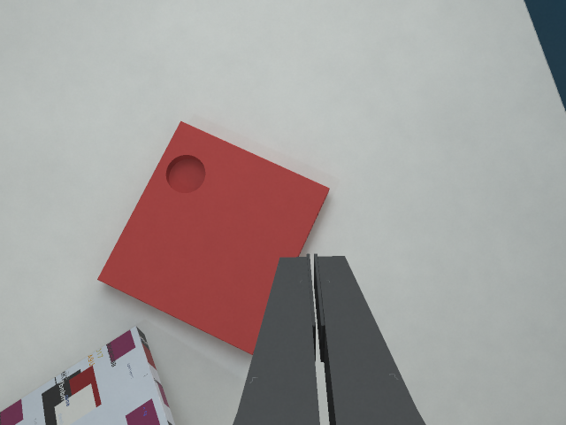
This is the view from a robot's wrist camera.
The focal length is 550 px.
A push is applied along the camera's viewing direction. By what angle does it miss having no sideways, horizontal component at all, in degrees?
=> 11
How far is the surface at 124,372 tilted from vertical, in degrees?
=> 52
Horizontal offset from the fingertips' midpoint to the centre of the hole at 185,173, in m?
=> 0.113
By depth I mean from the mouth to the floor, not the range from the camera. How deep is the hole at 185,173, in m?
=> 0.010
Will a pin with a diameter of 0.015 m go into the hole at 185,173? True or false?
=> True.
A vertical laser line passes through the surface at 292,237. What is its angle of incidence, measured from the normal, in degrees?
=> 0
